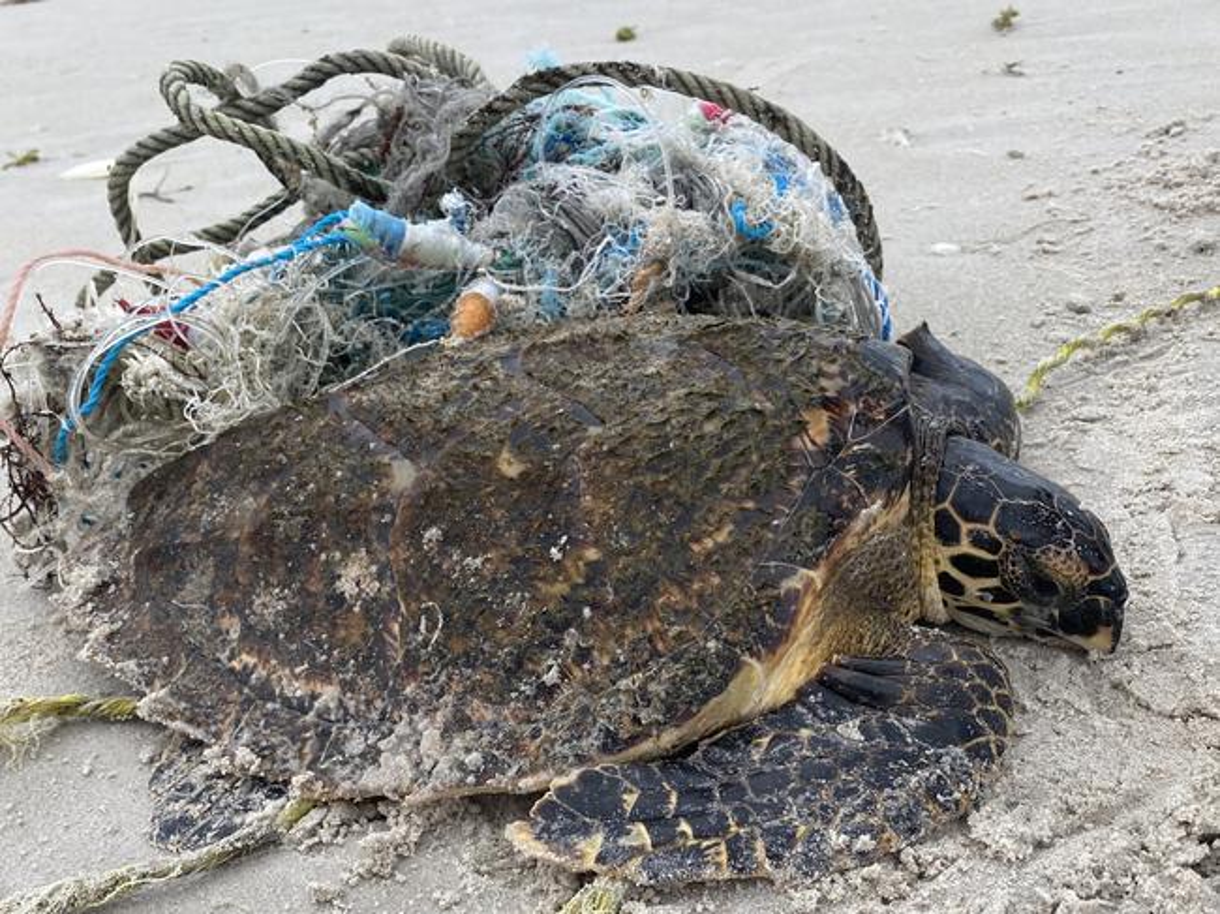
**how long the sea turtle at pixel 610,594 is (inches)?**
The longest measurement of the sea turtle at pixel 610,594 is around 21.3 inches.

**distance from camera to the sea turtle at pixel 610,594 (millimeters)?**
The sea turtle at pixel 610,594 has a depth from the camera of 842 millimeters.

